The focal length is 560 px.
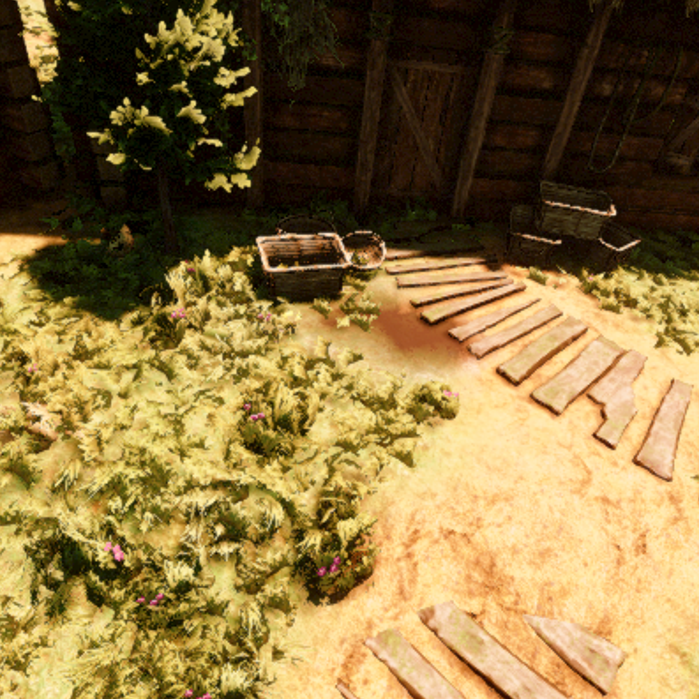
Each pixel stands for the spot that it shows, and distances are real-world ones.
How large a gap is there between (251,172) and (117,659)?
5028mm

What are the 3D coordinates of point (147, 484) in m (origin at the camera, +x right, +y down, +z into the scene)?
(-1.56, 1.05, 4.52)

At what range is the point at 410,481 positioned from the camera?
471cm

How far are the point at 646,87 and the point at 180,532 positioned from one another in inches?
293

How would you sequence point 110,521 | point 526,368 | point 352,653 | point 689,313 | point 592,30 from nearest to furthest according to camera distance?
1. point 352,653
2. point 110,521
3. point 526,368
4. point 592,30
5. point 689,313

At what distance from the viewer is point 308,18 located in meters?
6.28

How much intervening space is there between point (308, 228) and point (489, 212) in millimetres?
2733

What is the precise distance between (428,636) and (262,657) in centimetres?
119

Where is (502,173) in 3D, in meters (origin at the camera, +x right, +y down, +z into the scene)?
(2.14, -2.45, 7.69)

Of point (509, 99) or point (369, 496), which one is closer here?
point (369, 496)

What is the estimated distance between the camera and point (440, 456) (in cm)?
489

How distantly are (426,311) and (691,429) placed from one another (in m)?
2.91

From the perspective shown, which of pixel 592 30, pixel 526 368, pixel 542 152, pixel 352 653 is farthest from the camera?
pixel 542 152

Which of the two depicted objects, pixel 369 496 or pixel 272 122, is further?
pixel 272 122

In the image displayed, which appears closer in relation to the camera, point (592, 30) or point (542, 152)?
point (592, 30)

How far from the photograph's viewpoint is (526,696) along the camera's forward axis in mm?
3866

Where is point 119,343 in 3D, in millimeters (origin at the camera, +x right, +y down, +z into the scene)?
(-2180, -66, 5512)

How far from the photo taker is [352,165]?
7510mm

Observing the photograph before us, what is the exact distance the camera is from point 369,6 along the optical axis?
6.27 metres

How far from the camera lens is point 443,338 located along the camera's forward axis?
20.0 feet

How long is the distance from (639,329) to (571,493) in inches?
111

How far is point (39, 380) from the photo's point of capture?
5.05 meters

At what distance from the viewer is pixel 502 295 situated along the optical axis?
22.0 feet
